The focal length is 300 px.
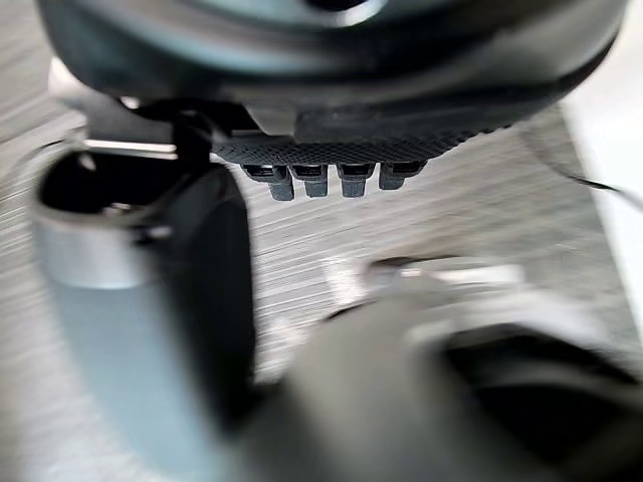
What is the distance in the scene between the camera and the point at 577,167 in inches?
20.34

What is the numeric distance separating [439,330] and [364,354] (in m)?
0.020

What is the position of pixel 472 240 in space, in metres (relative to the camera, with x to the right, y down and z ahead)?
(0.277, -0.010, 0.584)

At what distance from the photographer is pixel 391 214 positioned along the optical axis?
60.7 cm

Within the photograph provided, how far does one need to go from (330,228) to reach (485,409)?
572mm

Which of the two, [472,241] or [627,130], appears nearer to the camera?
[627,130]

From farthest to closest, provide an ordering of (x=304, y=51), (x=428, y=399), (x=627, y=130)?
(x=627, y=130), (x=428, y=399), (x=304, y=51)

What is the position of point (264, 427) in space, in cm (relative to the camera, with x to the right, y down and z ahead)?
(-1.5, 4.3, 7.1)

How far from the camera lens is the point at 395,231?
0.607m

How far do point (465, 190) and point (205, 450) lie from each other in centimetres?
61.0

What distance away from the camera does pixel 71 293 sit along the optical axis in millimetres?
54

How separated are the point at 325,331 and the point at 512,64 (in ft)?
0.241

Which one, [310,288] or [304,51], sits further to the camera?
[310,288]

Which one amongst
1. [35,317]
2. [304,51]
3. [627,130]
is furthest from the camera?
[35,317]

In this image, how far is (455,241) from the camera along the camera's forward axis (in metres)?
0.588

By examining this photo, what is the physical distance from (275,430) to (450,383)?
0.132ft

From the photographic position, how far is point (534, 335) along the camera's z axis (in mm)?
95

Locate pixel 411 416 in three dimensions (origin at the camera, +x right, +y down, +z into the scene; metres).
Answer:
(0.017, 0.035, 0.062)

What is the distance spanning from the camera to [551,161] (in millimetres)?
561

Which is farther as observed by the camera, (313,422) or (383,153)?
(383,153)

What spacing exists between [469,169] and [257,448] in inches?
24.37

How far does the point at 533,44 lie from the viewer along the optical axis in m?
0.045

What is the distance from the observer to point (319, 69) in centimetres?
4.6
